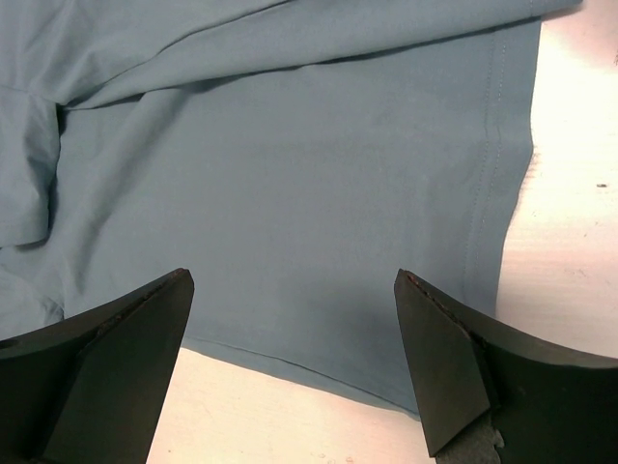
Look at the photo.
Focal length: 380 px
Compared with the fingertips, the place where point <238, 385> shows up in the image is lower.
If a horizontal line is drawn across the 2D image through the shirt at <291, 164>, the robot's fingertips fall below it.
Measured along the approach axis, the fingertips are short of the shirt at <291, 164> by 5 inches.
